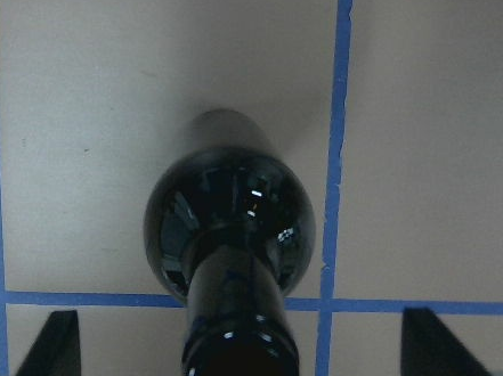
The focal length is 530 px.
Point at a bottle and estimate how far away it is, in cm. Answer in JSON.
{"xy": [229, 220], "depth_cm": 19.5}
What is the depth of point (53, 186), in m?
0.378
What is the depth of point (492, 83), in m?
0.355
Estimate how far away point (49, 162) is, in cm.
37.5
